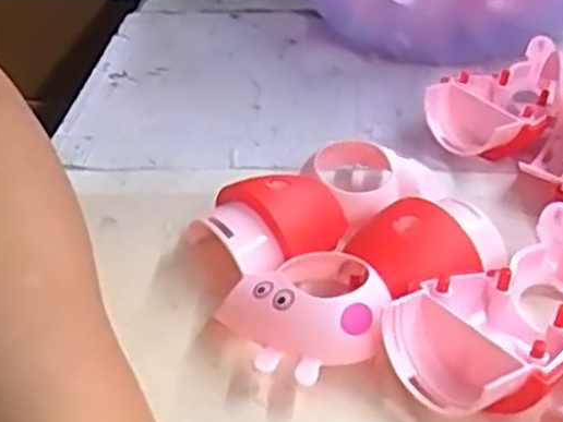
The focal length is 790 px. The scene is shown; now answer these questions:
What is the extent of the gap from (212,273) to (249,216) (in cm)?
2.8

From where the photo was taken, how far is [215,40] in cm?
51.0

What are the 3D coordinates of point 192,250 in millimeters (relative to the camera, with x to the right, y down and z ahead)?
(-37, 16, 323)

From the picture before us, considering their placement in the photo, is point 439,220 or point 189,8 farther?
point 189,8

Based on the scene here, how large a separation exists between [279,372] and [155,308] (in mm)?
61

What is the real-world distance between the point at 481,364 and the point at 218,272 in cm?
10.8

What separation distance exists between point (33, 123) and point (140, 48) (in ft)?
0.709

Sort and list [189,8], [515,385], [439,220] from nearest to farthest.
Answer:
[515,385], [439,220], [189,8]

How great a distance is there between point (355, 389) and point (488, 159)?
15.9 centimetres

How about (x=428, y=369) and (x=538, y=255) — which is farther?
(x=538, y=255)

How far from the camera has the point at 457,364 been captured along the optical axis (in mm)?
257

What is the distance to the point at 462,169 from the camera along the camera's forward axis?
372mm

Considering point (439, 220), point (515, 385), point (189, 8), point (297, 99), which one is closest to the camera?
point (515, 385)

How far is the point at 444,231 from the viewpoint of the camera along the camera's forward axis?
28.7 cm

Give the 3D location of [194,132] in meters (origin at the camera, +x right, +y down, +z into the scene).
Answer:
(-0.046, -0.042, 0.413)

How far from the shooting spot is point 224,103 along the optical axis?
0.442 m

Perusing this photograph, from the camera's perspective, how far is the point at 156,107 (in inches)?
17.34

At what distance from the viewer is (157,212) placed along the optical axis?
0.348 meters

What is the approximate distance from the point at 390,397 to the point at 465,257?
0.055m

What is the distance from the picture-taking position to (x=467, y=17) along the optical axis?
45.5 centimetres

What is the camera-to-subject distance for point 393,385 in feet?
0.866

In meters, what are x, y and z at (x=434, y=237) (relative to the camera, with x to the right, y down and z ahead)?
(0.054, 0.009, 0.285)

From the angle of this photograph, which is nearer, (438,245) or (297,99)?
(438,245)
